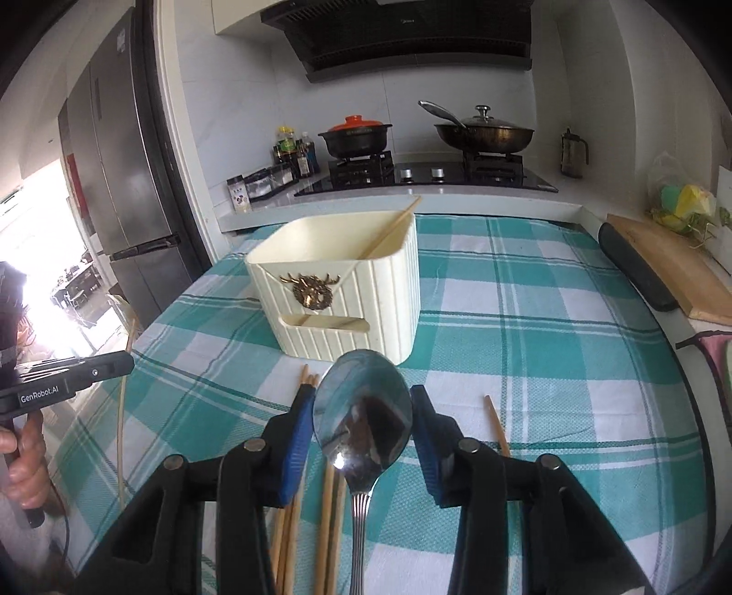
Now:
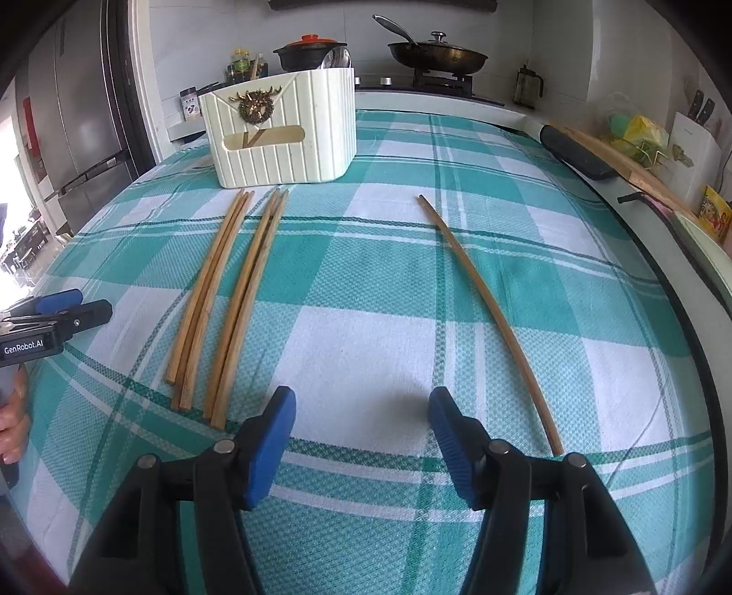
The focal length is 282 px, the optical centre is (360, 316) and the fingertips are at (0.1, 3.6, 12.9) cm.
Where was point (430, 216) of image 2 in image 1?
[494, 430]
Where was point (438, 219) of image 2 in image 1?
[501, 434]
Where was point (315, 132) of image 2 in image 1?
[381, 327]
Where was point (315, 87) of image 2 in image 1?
[379, 281]
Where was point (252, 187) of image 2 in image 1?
[315, 363]
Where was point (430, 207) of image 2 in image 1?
[495, 415]
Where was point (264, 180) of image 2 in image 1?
[327, 356]
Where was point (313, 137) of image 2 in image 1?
[378, 331]
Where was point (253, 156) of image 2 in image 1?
[314, 335]
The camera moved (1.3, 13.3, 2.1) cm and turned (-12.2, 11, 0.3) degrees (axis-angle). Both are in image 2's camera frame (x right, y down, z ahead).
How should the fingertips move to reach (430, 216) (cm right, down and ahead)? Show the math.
Same point in image 1: (494, 430)
Lens distortion: too large to triangulate
Depth by eye ≈ 22.4 cm
Right of the camera ≈ 5.9 cm
Down from the camera ≈ -8.5 cm
From the fingertips = (right, down, depth) - fingertips = (5.9, -8.5, 22.4) - (0.1, 3.6, 12.9) = (5.8, -12.1, 9.5) cm
Would the fingertips close on that exact spot? no
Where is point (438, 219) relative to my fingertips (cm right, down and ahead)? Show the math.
Same point in image 1: (501, 434)
Lens distortion: too large to triangulate
Depth by eye ≈ 21.4 cm
Right of the camera ≈ 6.4 cm
Down from the camera ≈ -8.0 cm
From the fingertips = (right, down, depth) - fingertips = (6.4, -8.0, 21.4) - (0.1, 3.6, 12.9) = (6.3, -11.6, 8.5) cm
Would the fingertips close on that exact spot? no
